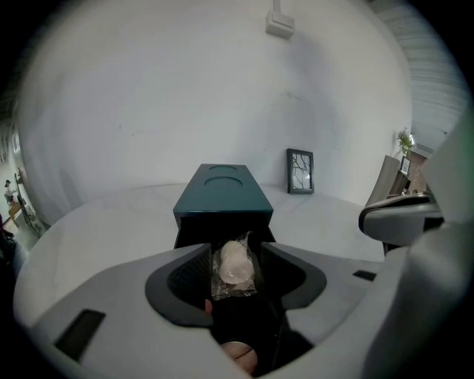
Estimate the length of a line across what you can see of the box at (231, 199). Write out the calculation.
True span ≈ 15.4 cm
Edge pixels: (173, 208), (264, 194)
Span in pixels = sqrt((264 - 173)^2 + (208 - 194)^2) = 92 px
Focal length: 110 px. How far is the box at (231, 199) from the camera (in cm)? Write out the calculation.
Distance from the camera = focal length * true span / span in pixels = 110 * 15.4 / 92 = 18.4 cm
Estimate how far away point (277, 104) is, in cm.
28.6
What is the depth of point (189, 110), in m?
0.269
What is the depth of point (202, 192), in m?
0.195
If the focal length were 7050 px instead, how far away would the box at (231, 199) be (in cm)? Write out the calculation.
Distance from the camera = focal length * true span / span in pixels = 7050 * 15.4 / 92 = 1180.1 cm
